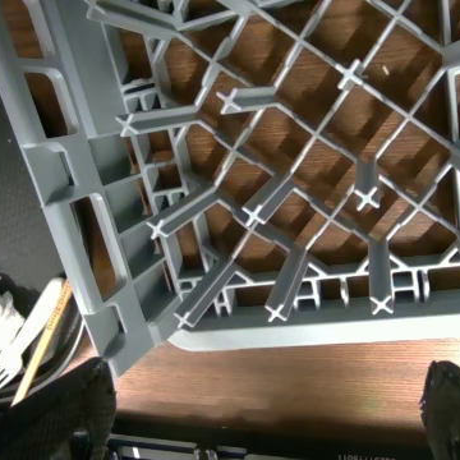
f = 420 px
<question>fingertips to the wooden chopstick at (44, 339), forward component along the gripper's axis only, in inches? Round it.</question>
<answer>8in</answer>
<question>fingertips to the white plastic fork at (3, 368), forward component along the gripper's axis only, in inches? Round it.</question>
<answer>9in</answer>
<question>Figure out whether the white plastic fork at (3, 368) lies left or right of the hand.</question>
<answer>left</answer>
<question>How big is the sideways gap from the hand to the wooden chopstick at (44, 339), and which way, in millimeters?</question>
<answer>left 198mm</answer>
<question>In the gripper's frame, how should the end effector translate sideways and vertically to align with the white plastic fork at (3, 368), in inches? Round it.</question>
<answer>left 10in, down 9in</answer>
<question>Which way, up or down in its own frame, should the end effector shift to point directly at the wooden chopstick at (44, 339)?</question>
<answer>down</answer>
